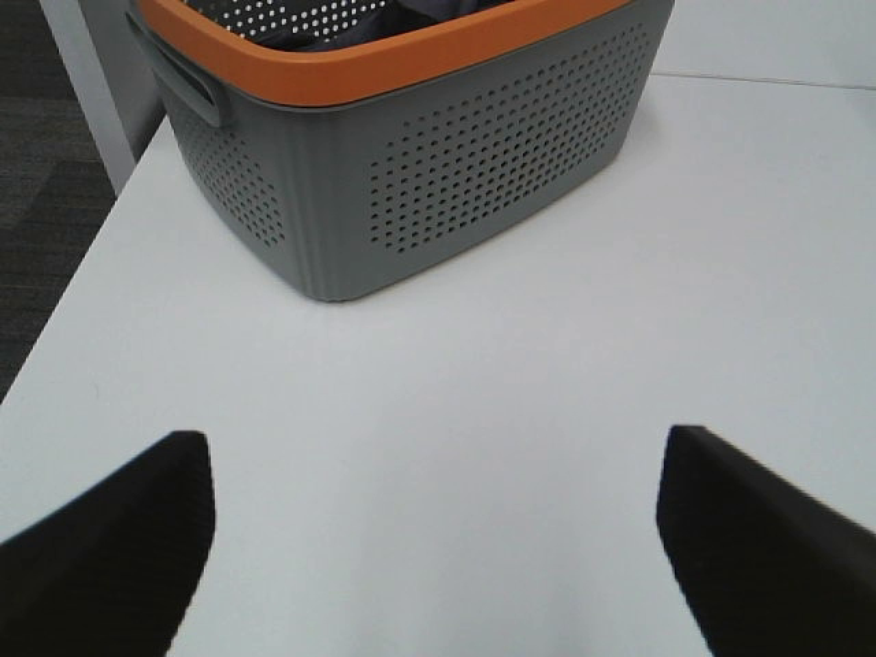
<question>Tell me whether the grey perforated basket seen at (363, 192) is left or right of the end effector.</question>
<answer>left</answer>
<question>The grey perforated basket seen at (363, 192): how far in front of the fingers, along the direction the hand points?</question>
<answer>about 29.2 cm</answer>
